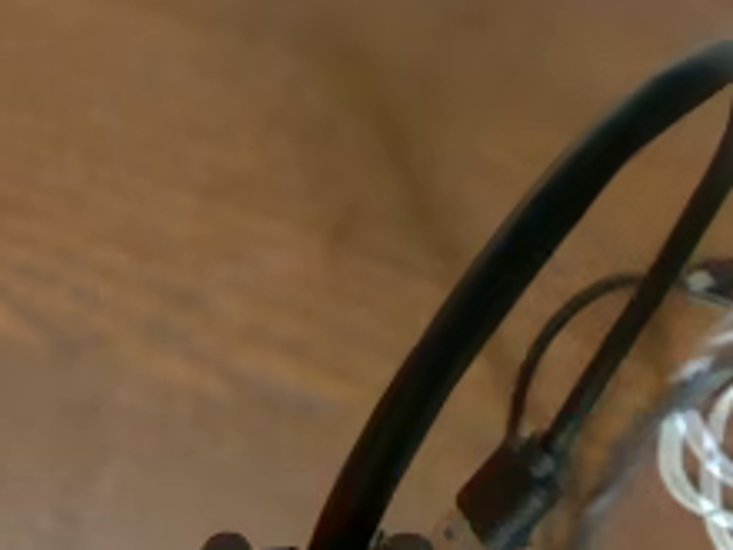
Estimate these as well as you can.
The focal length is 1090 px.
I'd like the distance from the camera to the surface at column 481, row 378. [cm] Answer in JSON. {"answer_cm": 42.6}
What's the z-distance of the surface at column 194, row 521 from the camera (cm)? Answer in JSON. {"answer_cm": 39.9}
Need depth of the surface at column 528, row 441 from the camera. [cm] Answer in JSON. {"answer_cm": 42.4}
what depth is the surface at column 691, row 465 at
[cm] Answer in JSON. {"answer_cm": 43.2}
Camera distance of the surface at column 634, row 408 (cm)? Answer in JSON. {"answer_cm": 43.3}
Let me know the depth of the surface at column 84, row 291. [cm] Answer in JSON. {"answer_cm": 40.9}
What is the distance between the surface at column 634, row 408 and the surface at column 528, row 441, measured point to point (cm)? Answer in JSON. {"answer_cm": 4.6}
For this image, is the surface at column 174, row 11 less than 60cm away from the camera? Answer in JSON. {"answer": true}
